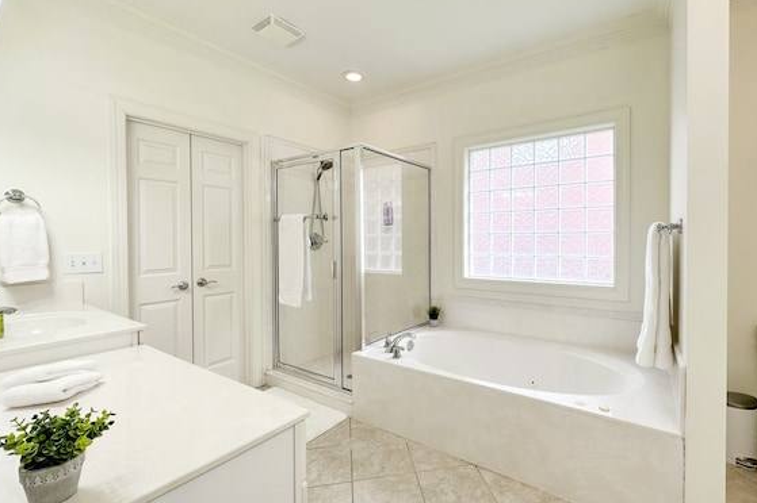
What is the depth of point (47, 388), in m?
0.952
